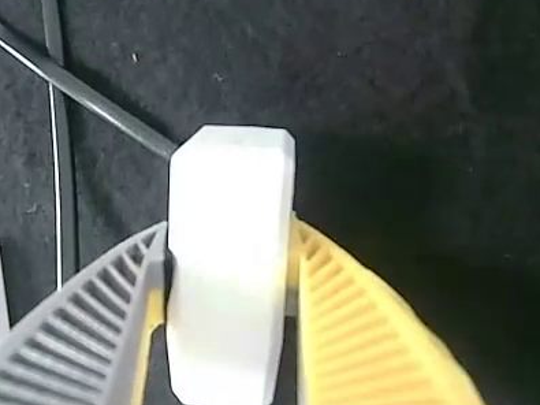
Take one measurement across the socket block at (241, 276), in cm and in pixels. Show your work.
Real span ≈ 2.1 cm
Endpoints: (172, 274), (286, 278)
Span in the image = √((286 − 172)² + (278 − 274)²) = 114 px
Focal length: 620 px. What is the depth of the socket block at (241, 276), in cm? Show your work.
Depth = focal length × real span ÷ span in the image = 620 × 2.1 ÷ 114 = 11.4 cm
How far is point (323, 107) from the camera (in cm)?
15.1
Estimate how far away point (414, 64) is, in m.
0.143
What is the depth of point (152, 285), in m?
0.113
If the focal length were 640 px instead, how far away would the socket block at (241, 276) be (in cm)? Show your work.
Depth = focal length × real span ÷ span in the image = 640 × 2.1 ÷ 114 = 11.8 cm
